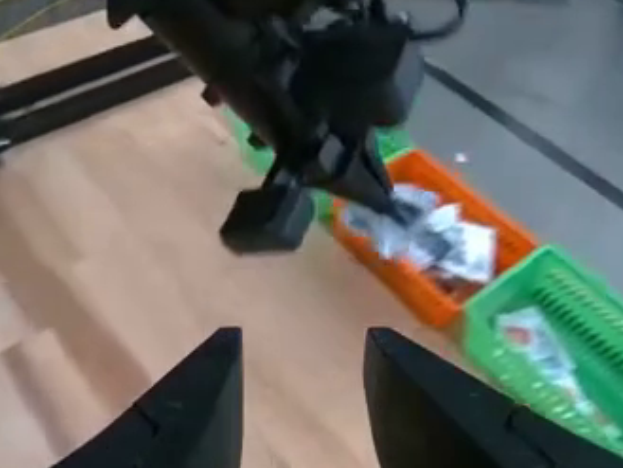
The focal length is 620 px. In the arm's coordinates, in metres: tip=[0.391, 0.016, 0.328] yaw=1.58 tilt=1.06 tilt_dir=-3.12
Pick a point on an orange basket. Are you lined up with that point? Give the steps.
Orange basket: pixel (432, 254)
Spot straight below the gripper: below the image
Gap right in the image ≈ 0.131 m
Gap up in the image ≈ 0.265 m
Image right, in the arm's axes = (cos(yaw), sin(yaw)) = (cos(1.58), sin(1.58)) = (-0.009, 1.000)
Image up, in the arm's axes = (-sin(yaw), cos(yaw)) = (-1.000, -0.009)
Move = gap right × image right + gap up × image up = 0.131 × (-0.009, 1.000) + 0.265 × (-1.000, -0.009) = (-0.266, 0.129) m
Target = tip + move = (0.391, 0.016) + (-0.266, 0.129) = (0.125, 0.145) m
Distance to move = √((-0.266)² + 0.129²) = 0.296 m
Lined up (within 0.02 m)? 0.296 ≥ 0.02, so no
